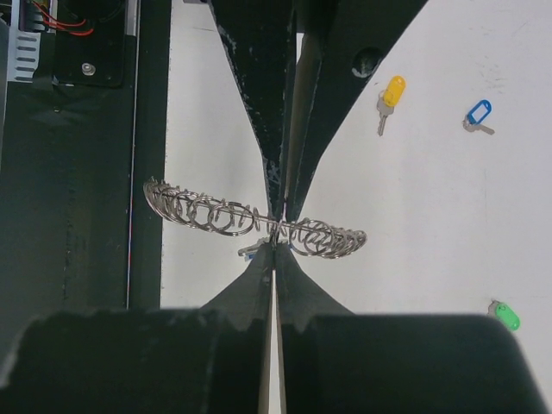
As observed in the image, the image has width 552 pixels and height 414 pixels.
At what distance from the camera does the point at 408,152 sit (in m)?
0.46

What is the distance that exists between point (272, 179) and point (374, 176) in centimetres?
34.6

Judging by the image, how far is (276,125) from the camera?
0.355ft

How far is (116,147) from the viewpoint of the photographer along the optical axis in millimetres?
378

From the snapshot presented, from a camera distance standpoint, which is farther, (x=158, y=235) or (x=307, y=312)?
(x=158, y=235)

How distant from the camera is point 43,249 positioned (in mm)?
355

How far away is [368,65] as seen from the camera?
3.61 inches

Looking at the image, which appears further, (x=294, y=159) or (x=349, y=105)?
(x=294, y=159)

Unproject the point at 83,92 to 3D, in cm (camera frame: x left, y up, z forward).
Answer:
(21.6, 13.2, 37.1)

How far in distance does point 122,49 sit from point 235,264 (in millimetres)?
278

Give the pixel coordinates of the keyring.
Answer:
(198,207)

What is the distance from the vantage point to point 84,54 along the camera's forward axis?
37.1 cm

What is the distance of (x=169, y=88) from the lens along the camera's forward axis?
0.40 metres

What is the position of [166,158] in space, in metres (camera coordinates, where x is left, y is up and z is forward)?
(0.130, 0.062, 0.393)

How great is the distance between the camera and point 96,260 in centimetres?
36.7

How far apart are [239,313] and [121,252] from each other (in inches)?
13.43

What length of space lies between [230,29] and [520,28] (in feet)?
2.05
